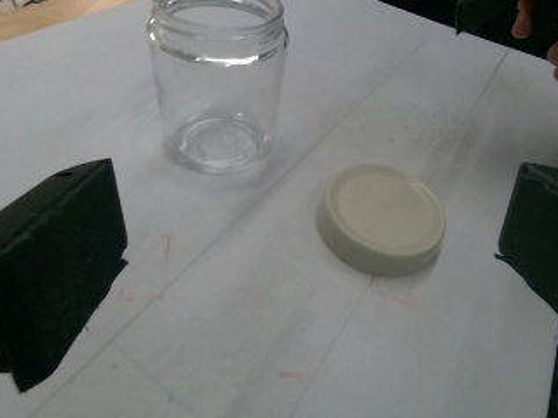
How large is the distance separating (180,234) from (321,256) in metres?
0.09

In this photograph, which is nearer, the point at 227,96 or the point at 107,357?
the point at 107,357

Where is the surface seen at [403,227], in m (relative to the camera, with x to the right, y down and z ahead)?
(0.080, 0.012, 0.239)

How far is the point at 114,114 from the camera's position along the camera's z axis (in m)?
0.30

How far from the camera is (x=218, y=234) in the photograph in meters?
0.24

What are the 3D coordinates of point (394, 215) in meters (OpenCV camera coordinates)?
(0.076, 0.004, 0.244)

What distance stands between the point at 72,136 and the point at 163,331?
0.17m

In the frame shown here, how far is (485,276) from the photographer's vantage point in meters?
0.24

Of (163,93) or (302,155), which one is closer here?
(163,93)

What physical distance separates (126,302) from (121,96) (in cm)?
19.5

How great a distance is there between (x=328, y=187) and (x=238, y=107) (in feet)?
0.26

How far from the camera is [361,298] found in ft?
0.71

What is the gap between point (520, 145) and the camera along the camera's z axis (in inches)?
13.58

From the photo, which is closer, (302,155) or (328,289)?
(328,289)

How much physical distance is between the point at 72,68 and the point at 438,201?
1.083 ft

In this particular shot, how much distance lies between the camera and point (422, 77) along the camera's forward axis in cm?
40.8

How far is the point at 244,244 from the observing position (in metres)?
0.23

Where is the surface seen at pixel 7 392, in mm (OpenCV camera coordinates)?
(-119, 81, 168)

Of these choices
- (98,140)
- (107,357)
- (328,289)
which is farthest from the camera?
(98,140)

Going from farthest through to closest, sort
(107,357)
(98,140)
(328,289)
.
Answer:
1. (98,140)
2. (328,289)
3. (107,357)

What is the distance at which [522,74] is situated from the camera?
1.479 feet

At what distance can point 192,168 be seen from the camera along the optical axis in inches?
10.79
